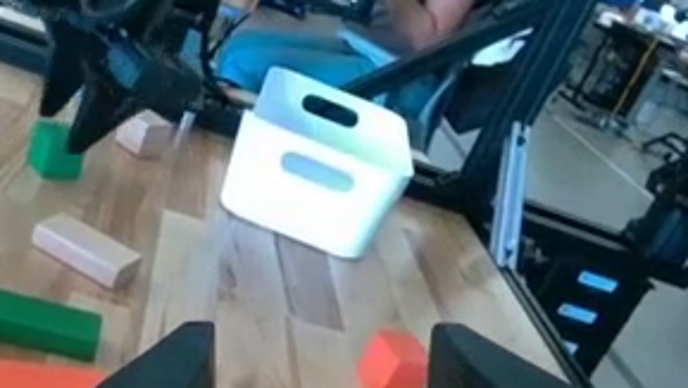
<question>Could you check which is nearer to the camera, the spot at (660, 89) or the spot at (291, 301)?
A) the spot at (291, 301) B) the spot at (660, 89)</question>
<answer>A)</answer>
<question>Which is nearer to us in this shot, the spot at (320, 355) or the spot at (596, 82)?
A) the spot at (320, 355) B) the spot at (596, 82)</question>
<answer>A)</answer>
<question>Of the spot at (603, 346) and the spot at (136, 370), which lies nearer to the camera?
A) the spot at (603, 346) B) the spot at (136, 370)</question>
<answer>B)</answer>
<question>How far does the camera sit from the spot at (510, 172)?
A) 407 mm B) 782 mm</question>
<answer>B)</answer>
